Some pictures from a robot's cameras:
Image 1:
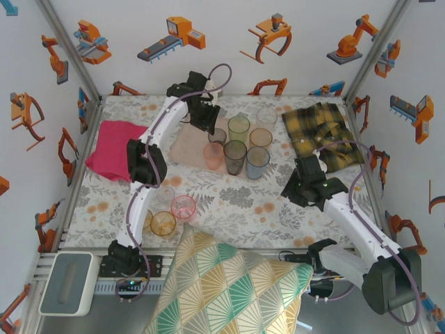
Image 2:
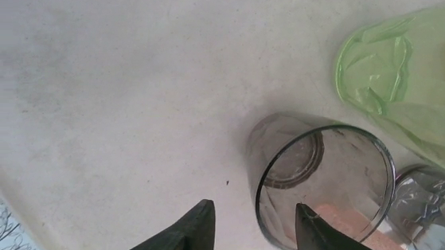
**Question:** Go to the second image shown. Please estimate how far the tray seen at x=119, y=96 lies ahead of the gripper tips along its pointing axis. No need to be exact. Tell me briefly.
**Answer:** About 7cm.

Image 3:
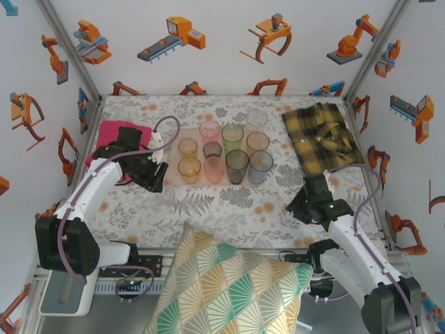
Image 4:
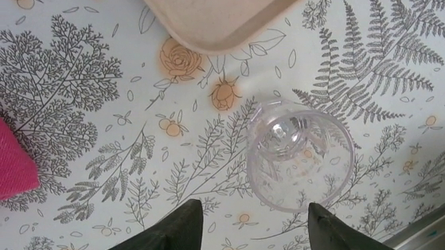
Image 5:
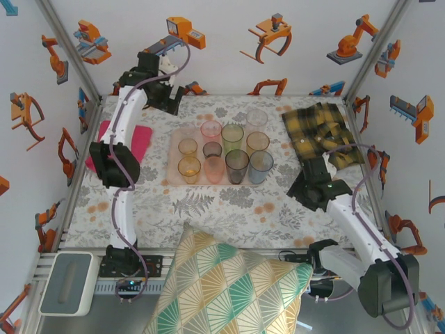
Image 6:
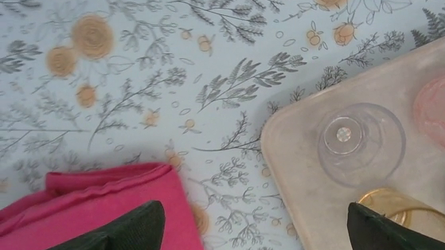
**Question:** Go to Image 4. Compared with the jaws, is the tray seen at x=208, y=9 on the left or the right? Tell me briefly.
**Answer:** Left, judging by the image.

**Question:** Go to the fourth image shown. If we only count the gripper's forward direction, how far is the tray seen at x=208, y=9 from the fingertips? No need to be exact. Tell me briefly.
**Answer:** Roughly 12cm ahead of the tips.

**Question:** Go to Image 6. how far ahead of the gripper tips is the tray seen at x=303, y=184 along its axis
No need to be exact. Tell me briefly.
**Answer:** Something like 11cm.

